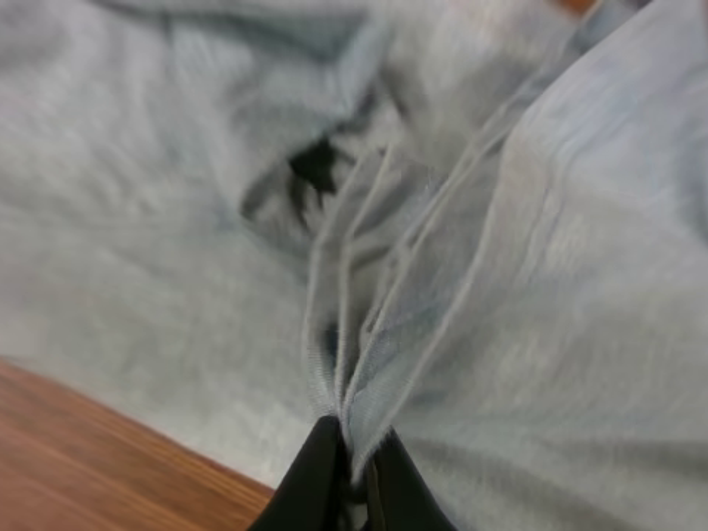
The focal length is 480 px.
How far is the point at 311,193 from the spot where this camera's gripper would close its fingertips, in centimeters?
8.0

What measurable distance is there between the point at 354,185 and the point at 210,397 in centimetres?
8.5

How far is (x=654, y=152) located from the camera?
0.526 feet

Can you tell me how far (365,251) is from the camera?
15.8cm

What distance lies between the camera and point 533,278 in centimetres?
16.1

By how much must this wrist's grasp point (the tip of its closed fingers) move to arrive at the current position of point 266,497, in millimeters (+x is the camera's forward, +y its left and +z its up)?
(67, 29, -45)

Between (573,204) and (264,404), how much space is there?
0.123 m

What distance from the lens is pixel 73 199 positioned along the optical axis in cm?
15.8

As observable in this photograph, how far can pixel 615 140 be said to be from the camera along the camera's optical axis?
6.29 inches

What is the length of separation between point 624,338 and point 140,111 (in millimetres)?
179

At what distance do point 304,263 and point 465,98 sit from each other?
7.7 cm

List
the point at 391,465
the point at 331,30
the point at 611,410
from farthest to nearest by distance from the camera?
1. the point at 611,410
2. the point at 331,30
3. the point at 391,465

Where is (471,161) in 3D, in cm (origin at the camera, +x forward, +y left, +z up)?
(16.0, -3.9, 3.5)

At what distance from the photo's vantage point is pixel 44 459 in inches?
6.25

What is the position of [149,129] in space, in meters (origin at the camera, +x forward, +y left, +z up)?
(0.154, 0.067, 0.044)

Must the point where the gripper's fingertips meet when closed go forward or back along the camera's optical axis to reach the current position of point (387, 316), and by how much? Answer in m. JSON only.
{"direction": "forward", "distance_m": 0.064}

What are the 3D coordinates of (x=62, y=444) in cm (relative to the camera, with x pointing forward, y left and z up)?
(15.9, 9.8, -6.0)

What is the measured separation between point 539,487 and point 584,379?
0.041 meters

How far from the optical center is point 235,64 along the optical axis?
0.146 metres

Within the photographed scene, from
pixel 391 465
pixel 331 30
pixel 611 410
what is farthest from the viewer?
pixel 611 410

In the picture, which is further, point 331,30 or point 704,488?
point 704,488

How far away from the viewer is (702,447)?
0.168 meters

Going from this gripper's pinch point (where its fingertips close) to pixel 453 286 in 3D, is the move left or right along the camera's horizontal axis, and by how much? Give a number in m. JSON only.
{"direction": "right", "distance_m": 0.034}

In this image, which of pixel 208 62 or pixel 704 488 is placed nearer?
pixel 208 62

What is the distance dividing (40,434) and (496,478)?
156mm

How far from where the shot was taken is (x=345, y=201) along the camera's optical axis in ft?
0.505
